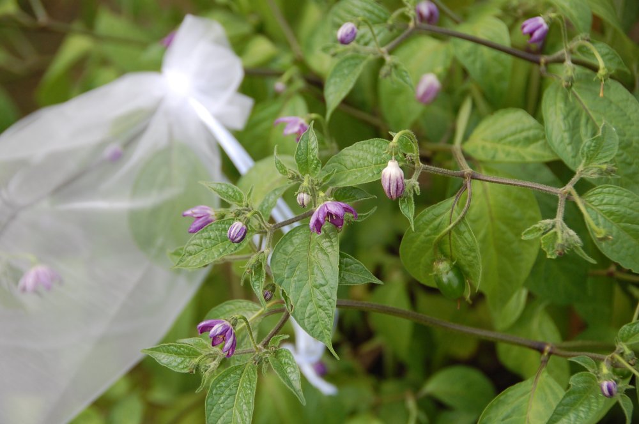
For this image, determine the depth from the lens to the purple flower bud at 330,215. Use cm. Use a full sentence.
The purple flower bud at 330,215 appears at a camera distance of 35.8cm.

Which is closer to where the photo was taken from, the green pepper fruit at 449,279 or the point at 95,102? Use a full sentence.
The nearer to the camera, of the green pepper fruit at 449,279 and the point at 95,102, is the green pepper fruit at 449,279.

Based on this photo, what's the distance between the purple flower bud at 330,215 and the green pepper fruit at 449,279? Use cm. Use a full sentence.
Measured point to point, the purple flower bud at 330,215 and the green pepper fruit at 449,279 are 7.1cm apart.

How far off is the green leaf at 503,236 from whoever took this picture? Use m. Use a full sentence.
From the viewpoint of this photo, the green leaf at 503,236 is 0.434m away.

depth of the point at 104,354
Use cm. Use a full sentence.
In camera coordinates, the point at 104,354 has a depth of 52.6cm.

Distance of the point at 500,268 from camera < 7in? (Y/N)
N

